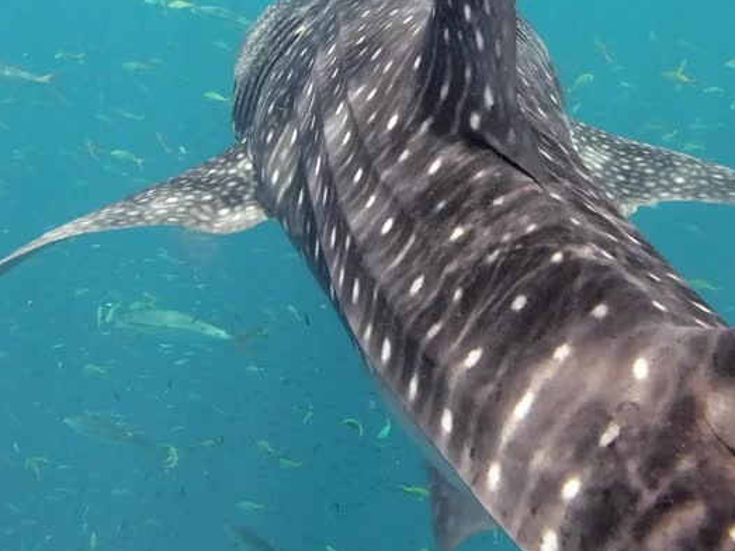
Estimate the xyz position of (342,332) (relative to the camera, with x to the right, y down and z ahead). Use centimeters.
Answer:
(-33, 78, 1256)

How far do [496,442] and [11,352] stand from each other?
15262 millimetres

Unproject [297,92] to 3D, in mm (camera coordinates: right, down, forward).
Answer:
(-456, -1204, 5737)

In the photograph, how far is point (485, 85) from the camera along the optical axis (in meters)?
3.36

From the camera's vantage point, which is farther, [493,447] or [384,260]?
[384,260]

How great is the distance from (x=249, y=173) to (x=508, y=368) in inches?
178

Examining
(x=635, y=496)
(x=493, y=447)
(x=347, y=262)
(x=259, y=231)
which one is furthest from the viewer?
(x=259, y=231)

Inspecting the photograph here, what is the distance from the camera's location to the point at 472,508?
123 inches

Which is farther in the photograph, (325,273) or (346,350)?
(346,350)

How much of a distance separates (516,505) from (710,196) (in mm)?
4702

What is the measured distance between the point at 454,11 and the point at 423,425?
5.43 ft

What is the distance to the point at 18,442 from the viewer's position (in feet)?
50.2

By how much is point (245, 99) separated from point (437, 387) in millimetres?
5109

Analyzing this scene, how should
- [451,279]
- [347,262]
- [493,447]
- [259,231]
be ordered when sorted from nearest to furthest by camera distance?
[493,447] < [451,279] < [347,262] < [259,231]

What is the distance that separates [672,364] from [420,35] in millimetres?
2580

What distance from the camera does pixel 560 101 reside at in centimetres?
605

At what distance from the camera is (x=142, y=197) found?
22.4 feet

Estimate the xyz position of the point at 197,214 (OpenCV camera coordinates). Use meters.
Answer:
(-1.24, -0.46, 6.62)

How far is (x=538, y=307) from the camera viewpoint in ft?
8.41

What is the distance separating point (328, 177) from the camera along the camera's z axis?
4.26 meters

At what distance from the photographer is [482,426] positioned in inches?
98.8

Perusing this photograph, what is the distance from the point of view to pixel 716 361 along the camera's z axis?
202 cm
